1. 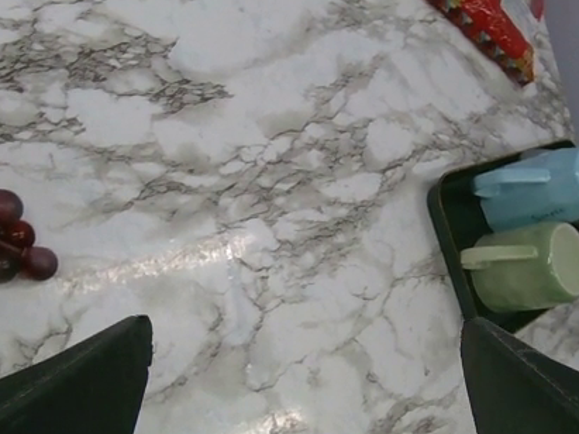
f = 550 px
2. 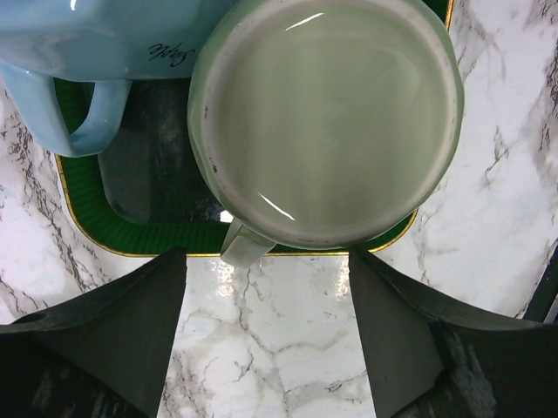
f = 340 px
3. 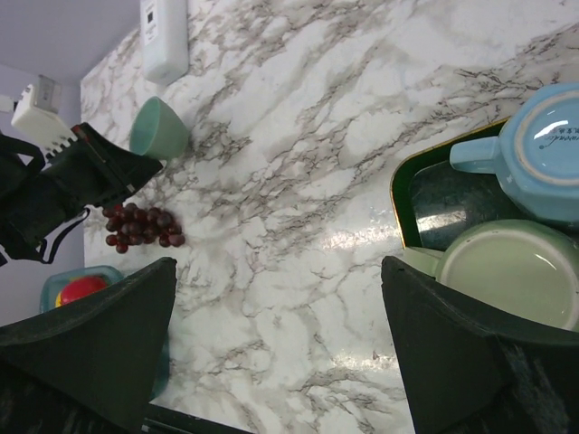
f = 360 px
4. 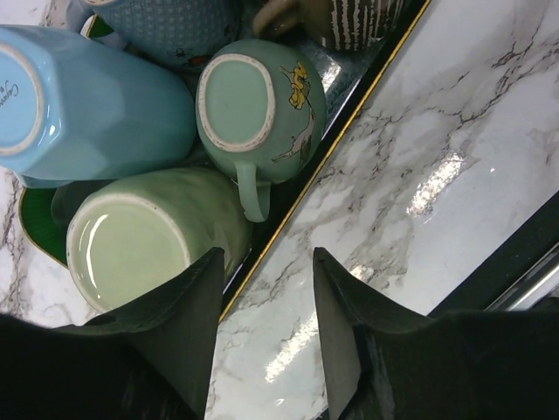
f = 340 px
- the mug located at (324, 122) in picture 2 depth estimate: 95 mm.
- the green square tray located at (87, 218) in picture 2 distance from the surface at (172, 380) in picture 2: 142 mm.
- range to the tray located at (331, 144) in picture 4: 222 mm.
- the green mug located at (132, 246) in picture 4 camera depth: 171 mm.
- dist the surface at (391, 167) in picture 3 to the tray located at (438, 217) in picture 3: 68 mm.
